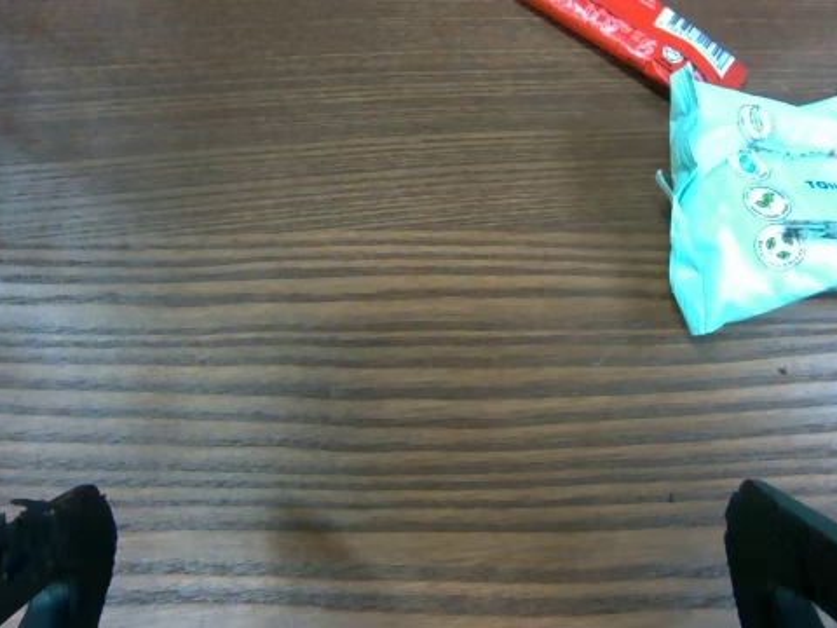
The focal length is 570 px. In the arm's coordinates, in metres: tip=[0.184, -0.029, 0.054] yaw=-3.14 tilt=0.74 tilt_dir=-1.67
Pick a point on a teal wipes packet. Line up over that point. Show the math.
Teal wipes packet: at (829, 192)
Going straight down, the gripper lands at: (408, 500)
Gap right in the image: about 0.126 m
Gap up in the image: about 0.091 m
Image right, in the arm's axes = (cos(yaw), sin(yaw)) = (cos(-3.14), sin(-3.14)) = (-1.000, -0.002)
Image up, in the arm's axes = (-sin(yaw), cos(yaw)) = (0.002, -1.000)
Move = gap right * image right + gap up * image up = 0.126 * (-1.000, -0.002) + 0.091 * (0.002, -1.000) = (-0.126, -0.091) m
Target = tip + move = (0.184, -0.029) + (-0.126, -0.091) = (0.058, -0.120) m
Length of the move = sqrt((-0.126)^2 + (-0.091)^2) = 0.155 m
Lined up to begin with (within 0.02 m)? 0.155 >= 0.02, so no
